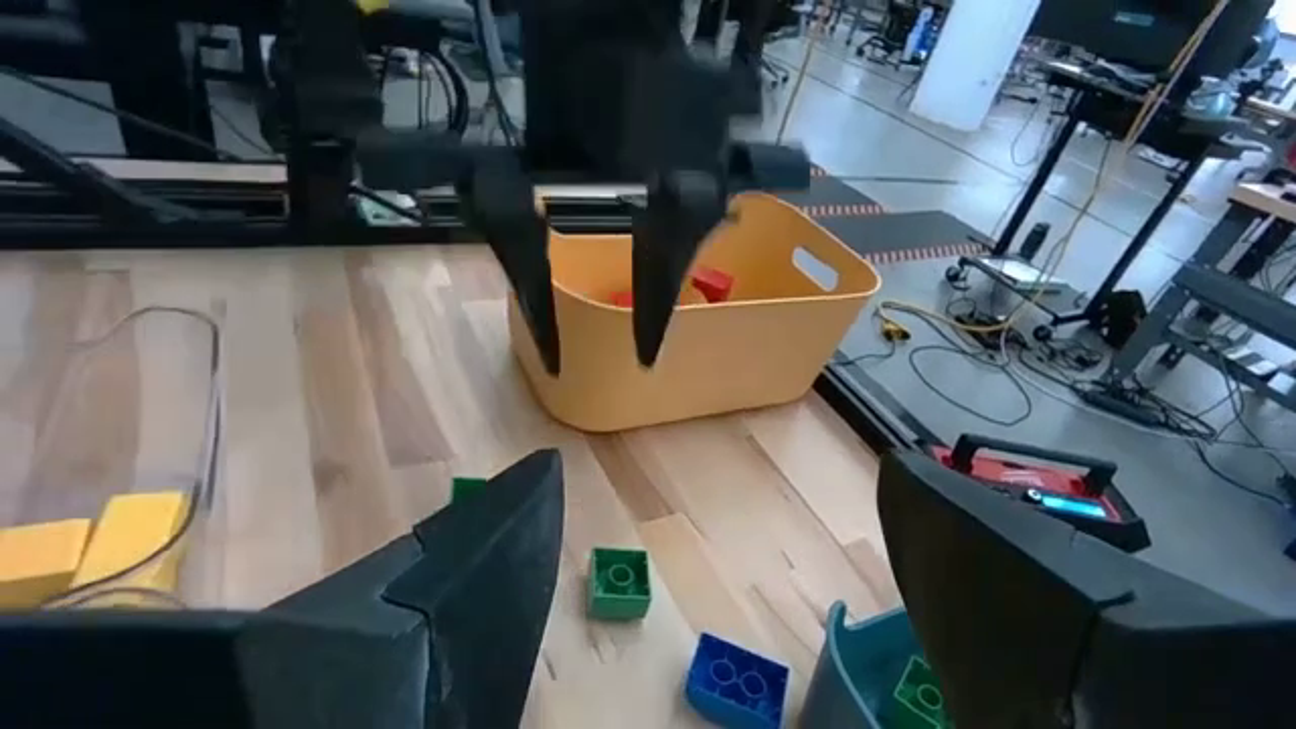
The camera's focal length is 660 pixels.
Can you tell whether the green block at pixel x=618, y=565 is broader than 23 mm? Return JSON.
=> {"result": true}
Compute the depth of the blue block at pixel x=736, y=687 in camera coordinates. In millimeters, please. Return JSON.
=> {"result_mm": 317}
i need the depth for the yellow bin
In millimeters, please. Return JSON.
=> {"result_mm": 454}
